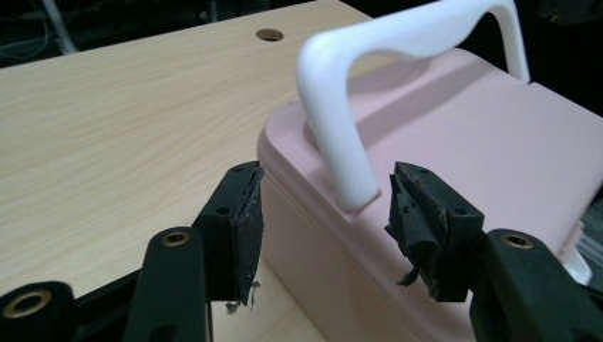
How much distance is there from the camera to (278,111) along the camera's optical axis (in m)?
0.184

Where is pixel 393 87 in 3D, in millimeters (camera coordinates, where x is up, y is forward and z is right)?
(58, 216, 66)

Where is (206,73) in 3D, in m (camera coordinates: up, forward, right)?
(0.142, 0.451, -0.137)

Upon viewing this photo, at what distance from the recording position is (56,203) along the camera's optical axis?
0.285 m

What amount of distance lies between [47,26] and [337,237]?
207.3 centimetres

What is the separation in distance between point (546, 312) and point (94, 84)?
491 millimetres

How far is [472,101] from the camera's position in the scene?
0.221 metres

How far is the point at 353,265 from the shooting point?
0.485ft

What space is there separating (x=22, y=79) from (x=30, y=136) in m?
0.117

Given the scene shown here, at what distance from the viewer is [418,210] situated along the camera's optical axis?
0.086 m

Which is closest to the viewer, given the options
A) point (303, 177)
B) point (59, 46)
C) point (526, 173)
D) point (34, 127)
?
point (303, 177)

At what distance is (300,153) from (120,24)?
2.000 meters

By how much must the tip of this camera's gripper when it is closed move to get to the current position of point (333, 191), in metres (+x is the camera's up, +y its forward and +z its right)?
(-0.004, 0.038, 0.006)

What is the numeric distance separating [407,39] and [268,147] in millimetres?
92

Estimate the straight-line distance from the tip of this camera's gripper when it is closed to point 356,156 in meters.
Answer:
0.027

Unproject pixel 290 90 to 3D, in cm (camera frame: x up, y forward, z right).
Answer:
(11.6, 44.9, -1.3)

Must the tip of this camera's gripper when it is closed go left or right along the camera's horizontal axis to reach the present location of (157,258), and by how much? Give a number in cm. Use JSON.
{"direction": "left", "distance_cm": 4.1}

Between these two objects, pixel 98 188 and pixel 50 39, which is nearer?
pixel 98 188

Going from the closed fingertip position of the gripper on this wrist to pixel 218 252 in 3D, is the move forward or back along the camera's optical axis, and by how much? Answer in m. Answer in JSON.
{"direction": "back", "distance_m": 0.036}

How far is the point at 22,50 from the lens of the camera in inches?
57.64

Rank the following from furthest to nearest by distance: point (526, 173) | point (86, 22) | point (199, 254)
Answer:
point (86, 22) > point (526, 173) > point (199, 254)

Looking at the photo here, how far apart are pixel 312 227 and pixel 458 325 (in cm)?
8.4

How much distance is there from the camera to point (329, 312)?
206 mm

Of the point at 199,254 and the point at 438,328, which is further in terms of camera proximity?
the point at 438,328

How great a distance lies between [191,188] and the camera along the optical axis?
1.033 feet

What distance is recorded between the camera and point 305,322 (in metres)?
0.245

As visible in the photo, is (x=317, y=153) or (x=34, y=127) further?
(x=34, y=127)
